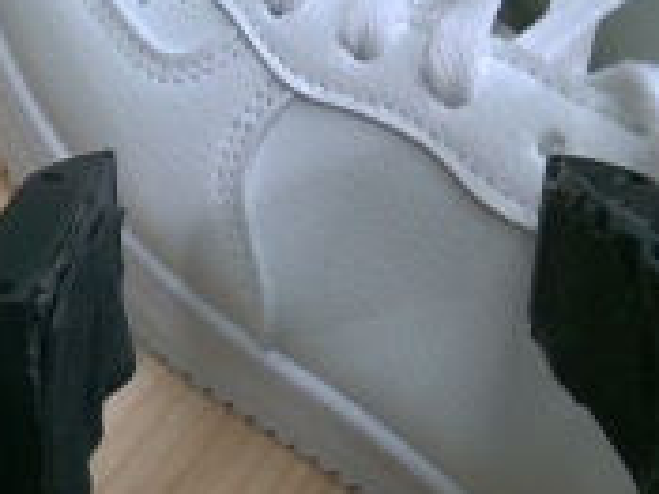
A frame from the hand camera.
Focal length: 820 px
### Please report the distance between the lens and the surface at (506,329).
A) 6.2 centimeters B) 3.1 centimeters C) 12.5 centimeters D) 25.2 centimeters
C

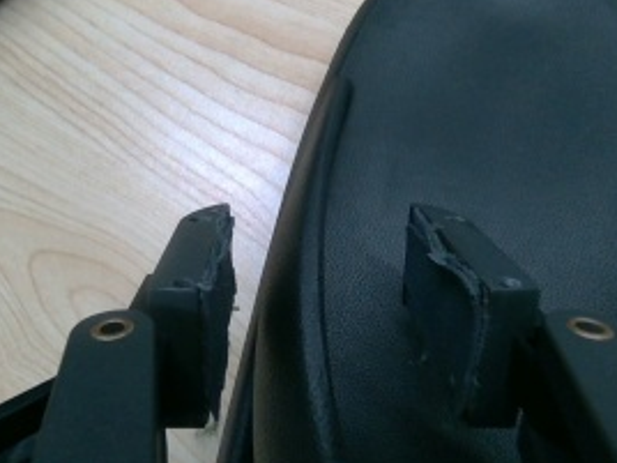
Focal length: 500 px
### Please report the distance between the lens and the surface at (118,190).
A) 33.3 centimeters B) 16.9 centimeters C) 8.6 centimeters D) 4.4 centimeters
B

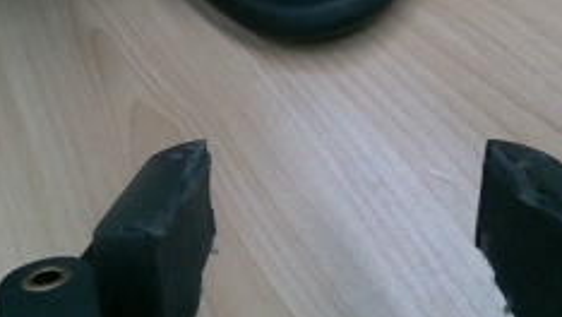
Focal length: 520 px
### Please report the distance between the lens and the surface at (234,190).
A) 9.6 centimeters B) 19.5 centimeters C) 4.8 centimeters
B

